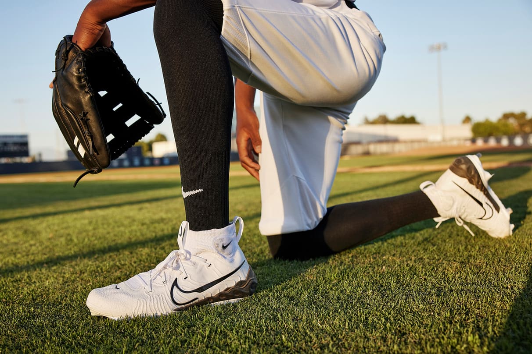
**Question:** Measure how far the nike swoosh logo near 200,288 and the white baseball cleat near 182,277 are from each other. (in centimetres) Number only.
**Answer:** 3.5

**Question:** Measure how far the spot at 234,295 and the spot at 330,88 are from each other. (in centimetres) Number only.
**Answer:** 42.1

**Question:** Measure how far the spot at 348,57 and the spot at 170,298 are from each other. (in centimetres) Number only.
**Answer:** 54.9

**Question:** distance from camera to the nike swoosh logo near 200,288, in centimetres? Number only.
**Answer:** 103.5

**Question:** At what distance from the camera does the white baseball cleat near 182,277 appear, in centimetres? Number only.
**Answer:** 103.5

